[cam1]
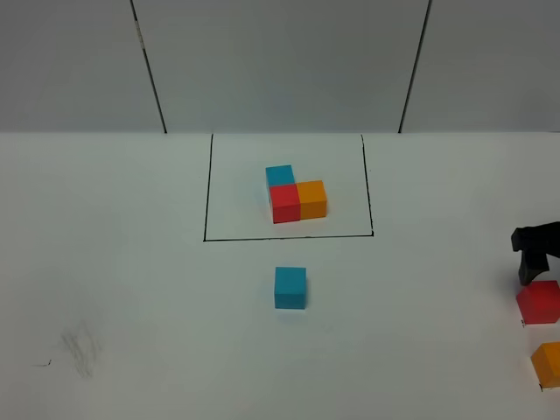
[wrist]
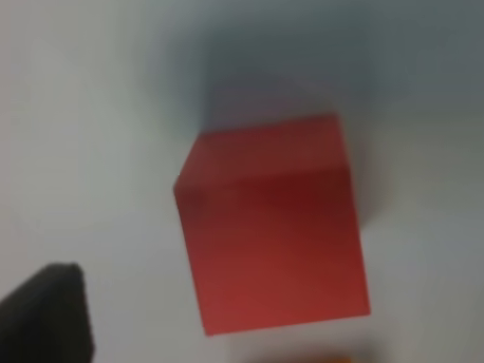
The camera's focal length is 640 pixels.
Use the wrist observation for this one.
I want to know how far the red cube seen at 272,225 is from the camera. From the look of it, the red cube seen at 272,225 is 15.0 centimeters from the camera.
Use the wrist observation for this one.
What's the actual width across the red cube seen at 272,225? Measured across, the red cube seen at 272,225 comes to 4.0 centimeters.
